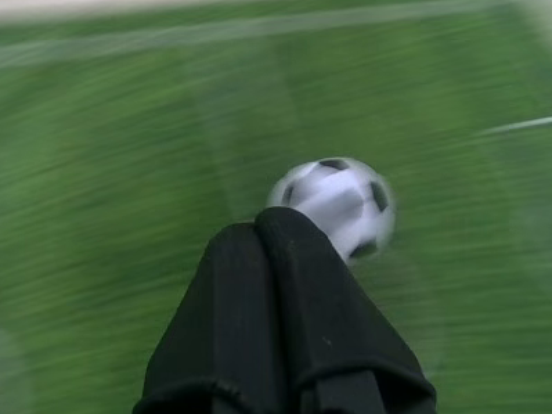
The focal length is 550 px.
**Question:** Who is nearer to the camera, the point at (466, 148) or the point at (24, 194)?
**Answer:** The point at (24, 194), I think.

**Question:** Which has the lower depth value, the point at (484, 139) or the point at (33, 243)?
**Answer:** The point at (33, 243) is closer.

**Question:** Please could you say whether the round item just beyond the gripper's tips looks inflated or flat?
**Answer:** It looks round and inflated.

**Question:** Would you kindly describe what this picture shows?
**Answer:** A black two-fingered gripper points toward a white and black soccer ball on a green surface with white lines, in a somewhat blurry view.

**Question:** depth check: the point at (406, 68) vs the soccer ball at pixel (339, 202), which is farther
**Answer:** The point at (406, 68), by depth.

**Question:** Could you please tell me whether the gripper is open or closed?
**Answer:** It looks closed.

